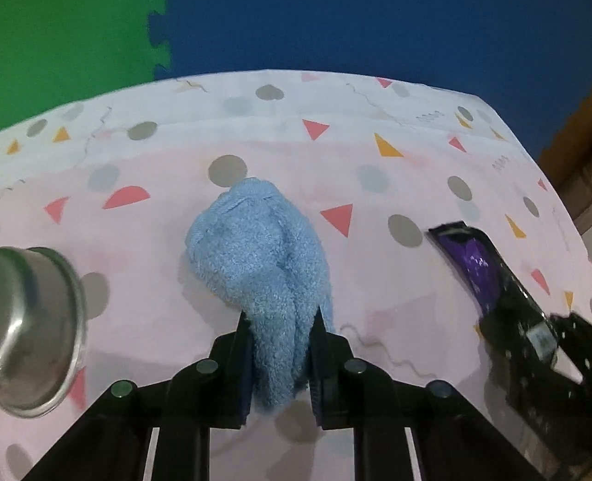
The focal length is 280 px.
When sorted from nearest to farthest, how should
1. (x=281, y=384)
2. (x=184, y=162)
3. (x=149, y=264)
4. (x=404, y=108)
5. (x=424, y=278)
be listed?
(x=281, y=384) → (x=149, y=264) → (x=424, y=278) → (x=184, y=162) → (x=404, y=108)

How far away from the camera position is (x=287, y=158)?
0.757 ft

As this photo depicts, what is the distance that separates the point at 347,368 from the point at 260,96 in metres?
0.28

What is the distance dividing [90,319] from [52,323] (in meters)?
0.03

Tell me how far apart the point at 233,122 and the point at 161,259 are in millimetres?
148

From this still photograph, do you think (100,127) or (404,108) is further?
(404,108)

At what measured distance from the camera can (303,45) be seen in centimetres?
29.3

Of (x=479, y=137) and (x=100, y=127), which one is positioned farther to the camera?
(x=479, y=137)

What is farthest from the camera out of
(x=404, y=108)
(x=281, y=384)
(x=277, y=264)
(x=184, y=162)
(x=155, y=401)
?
(x=404, y=108)

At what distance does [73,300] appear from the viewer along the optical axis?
5.46 inches

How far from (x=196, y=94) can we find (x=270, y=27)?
122 millimetres

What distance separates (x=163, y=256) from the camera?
171 mm

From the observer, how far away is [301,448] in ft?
0.41

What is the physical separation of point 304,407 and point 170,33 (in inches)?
14.83

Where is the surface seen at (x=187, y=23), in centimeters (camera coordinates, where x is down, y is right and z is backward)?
(-24.8, -11.9, -23.6)

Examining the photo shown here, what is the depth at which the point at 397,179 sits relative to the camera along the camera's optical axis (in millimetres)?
241

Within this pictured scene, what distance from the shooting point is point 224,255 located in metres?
0.12

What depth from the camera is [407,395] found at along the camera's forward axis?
0.217 feet

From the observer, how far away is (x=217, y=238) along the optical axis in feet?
0.39

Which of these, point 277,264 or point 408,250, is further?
point 408,250

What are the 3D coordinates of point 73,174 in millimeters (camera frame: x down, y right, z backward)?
(-59, -198, -191)

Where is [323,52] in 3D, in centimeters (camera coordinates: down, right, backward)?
(-24.1, 3.8, -30.7)

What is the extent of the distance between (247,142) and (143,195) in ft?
0.33
